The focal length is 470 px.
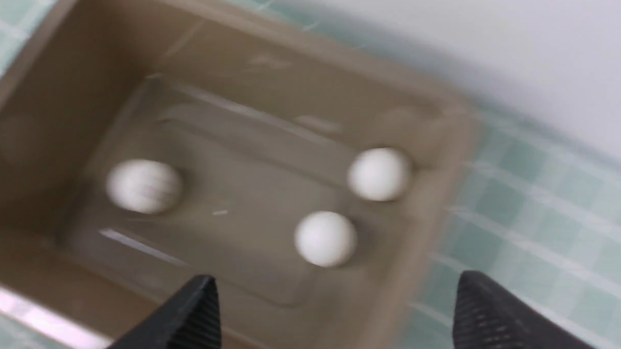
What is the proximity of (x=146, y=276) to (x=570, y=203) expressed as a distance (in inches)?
13.18

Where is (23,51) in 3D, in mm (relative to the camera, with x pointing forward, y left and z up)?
(312, 188, 81)

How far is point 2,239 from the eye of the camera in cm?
33.1

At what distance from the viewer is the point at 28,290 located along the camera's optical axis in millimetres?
286

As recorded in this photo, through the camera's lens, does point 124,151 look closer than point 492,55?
No

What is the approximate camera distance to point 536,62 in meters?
0.330

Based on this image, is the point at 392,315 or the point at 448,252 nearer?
the point at 392,315

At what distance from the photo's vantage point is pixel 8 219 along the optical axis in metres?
0.336

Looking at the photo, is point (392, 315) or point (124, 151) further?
point (124, 151)

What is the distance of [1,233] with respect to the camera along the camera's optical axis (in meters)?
0.331

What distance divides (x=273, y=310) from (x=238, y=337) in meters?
0.032

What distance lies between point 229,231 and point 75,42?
0.174 meters

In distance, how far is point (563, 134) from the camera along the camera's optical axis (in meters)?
0.376

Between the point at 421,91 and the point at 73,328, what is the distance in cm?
25.0

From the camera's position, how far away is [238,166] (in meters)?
0.389

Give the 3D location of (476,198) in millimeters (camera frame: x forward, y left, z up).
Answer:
(366, -131, -19)

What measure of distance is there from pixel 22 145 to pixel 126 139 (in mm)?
88

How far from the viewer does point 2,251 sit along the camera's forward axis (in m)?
0.321

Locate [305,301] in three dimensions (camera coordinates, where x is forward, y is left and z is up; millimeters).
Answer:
(351, 4, -96)

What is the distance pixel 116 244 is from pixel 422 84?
0.265 metres

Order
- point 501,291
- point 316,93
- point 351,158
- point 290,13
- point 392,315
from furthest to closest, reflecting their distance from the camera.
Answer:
point 290,13 → point 351,158 → point 316,93 → point 392,315 → point 501,291

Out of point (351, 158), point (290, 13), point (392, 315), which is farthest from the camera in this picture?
point (290, 13)

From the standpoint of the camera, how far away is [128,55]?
0.379 meters
